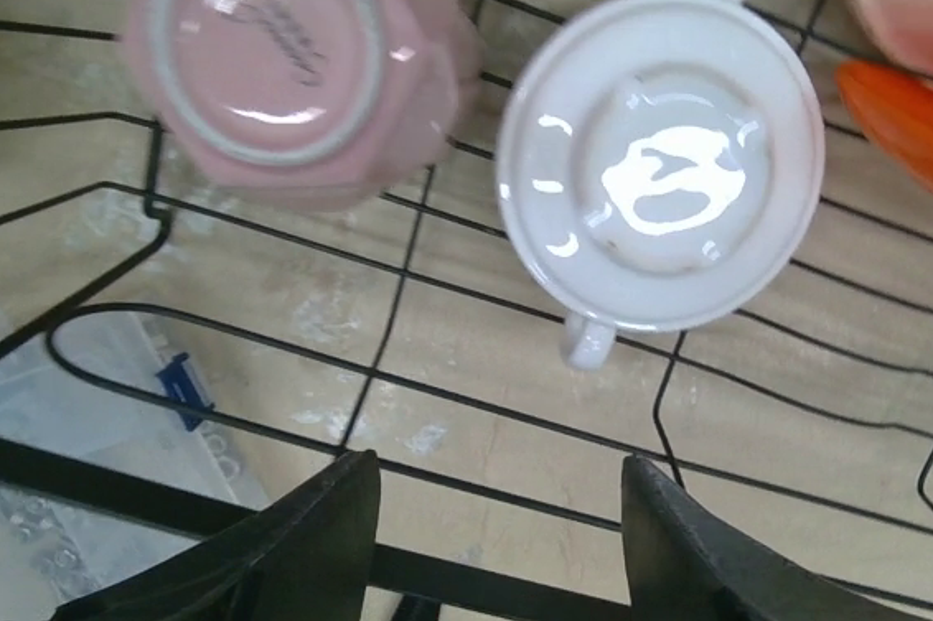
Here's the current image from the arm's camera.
Using top-left origin pixel coordinates, which of the handle at pixel (x=589, y=336) or the small pink cup at pixel (x=304, y=48) has the maximum vertical coordinate? Answer: the handle
If someone blew on the mug at pixel (x=661, y=130) from the side facing away from the middle of the photo, which way would it drift in the image, right or left? Answer: left
After releasing the handle at pixel (x=589, y=336), which way in the camera image should the wrist move to get to the small pink cup at pixel (x=304, y=48), left or right? Answer: left
Turn the image a quarter turn anticlockwise: which of the mug at pixel (x=661, y=130) or the handle at pixel (x=589, y=336) is then nearer the right-hand edge? Answer: the handle
A gripper sweeps horizontally across the image from the left edge to the right edge. Which does it pass first, the small pink cup at pixel (x=304, y=48) or the mug at pixel (x=661, y=130)? Answer: the small pink cup
When rendering a z-buffer whose values increase with distance from the camera, which has the larger value, the small pink cup at pixel (x=304, y=48) or the handle at pixel (x=589, y=336)? Answer: the handle
